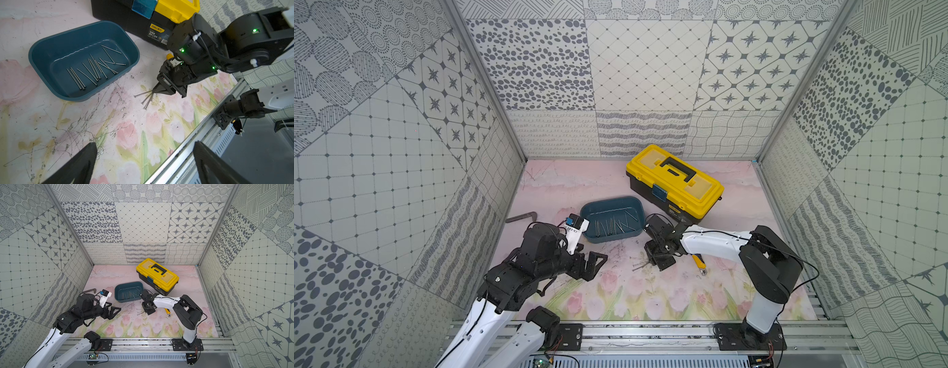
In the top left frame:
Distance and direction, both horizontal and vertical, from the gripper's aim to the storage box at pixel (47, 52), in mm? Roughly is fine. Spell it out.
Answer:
two hundred forty-four millimetres to the left and forty-eight millimetres up
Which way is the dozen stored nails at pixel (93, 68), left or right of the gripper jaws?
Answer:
left
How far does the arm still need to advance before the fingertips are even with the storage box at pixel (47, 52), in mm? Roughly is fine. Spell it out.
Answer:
two hundred eight millimetres
